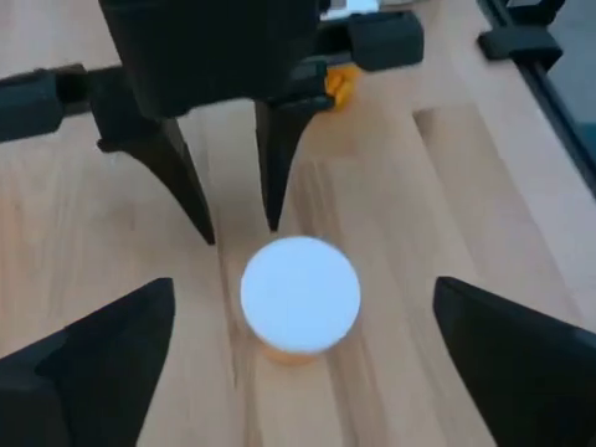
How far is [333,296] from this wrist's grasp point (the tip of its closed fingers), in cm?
3.9

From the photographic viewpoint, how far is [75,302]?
0.203 meters

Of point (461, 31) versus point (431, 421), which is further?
point (461, 31)

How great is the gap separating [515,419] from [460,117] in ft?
0.763

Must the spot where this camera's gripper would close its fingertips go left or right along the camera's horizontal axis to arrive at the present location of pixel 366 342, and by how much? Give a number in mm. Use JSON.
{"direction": "right", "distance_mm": 32}

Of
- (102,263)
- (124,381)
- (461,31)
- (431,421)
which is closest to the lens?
(124,381)

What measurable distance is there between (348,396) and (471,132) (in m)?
0.185

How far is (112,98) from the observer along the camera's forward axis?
155mm

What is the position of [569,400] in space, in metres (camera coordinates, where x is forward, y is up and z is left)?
(0.068, -0.029, -0.044)

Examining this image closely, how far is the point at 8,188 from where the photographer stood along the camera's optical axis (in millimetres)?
231

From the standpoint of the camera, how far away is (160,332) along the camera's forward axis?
9.4 cm

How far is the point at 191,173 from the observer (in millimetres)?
192

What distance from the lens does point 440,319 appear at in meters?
0.107

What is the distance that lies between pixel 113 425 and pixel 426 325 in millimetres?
171

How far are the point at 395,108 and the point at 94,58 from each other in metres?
0.216

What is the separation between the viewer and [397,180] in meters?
0.249

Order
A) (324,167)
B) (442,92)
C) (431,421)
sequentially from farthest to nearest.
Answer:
(442,92) > (324,167) > (431,421)

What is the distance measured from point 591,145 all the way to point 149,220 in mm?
282

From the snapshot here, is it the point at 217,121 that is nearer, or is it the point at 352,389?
the point at 352,389

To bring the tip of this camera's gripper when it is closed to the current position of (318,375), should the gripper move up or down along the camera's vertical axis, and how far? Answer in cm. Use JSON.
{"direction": "down", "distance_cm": 5.4}

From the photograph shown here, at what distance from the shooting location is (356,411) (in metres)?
0.189

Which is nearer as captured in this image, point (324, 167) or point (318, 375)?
point (318, 375)

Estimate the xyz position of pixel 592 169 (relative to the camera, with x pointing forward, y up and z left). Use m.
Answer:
(0.261, 0.034, -0.183)

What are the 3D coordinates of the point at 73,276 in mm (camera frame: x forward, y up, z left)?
(209, -29, 122)

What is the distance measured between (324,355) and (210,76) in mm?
144

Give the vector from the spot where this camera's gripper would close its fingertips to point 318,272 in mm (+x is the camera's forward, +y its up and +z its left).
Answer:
(40, 2, -5)

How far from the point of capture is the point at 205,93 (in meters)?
0.113
